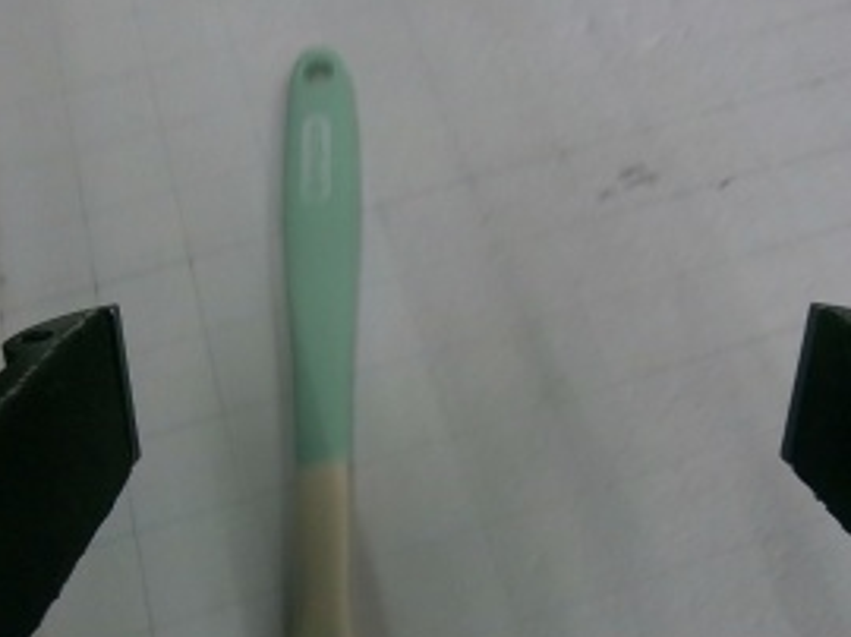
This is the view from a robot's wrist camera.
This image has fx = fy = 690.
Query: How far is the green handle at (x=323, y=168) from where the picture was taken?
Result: About 171 millimeters
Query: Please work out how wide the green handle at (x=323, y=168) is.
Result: About 17 millimeters
